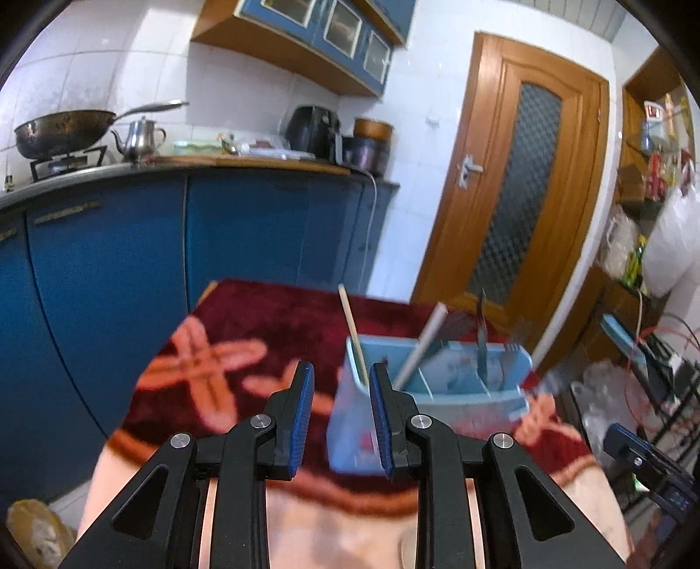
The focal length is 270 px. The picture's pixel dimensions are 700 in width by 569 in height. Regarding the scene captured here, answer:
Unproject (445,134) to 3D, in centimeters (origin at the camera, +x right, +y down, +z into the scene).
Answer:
(55.9, -91.4, 121.9)

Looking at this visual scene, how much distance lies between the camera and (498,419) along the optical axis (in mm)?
188

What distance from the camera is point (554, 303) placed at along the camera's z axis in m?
1.18

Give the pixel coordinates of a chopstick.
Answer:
[351,325]

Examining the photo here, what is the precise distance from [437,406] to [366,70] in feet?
5.08

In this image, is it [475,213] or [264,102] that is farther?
[475,213]

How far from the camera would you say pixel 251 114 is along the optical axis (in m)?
0.99

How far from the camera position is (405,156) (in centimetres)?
138.2

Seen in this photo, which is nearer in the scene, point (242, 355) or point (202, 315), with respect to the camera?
point (242, 355)

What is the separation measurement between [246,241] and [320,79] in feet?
3.62

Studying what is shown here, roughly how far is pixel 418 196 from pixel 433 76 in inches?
30.56

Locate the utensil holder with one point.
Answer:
(437, 393)

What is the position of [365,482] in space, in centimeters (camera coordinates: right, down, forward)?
(1.8, 15.8, 19.5)

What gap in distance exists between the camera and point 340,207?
1.08 meters

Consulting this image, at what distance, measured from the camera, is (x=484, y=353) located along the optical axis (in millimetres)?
214

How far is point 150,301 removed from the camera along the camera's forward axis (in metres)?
0.52

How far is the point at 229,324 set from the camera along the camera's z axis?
1.123 ft

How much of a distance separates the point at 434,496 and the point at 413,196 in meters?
1.58
